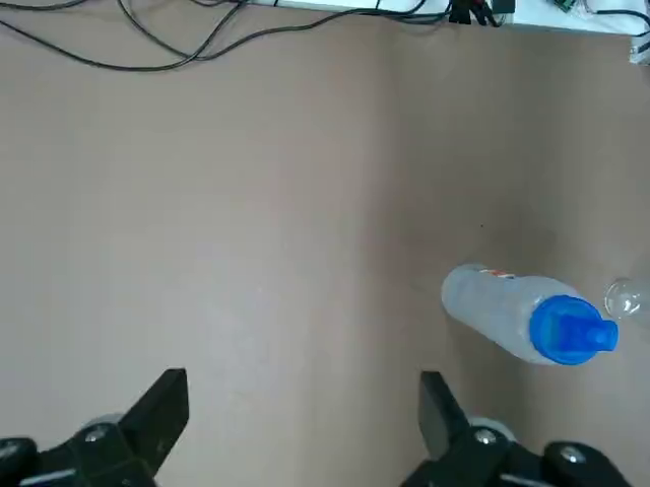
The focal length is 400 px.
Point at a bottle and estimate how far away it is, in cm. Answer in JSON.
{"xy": [533, 315], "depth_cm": 36.8}
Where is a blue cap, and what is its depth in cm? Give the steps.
Pixel: (570, 332)
Endpoints: (557, 363), (587, 303)
Apparent size = √((587 - 557)² + (363 - 303)²) = 67 px
Actual size ≈ 6.0 cm
Depth = focal length · actual size / apparent size = 400 · 6.0 / 67 = 35.8 cm
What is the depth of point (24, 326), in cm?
58.5
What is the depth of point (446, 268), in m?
0.592
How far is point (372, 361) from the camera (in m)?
0.595
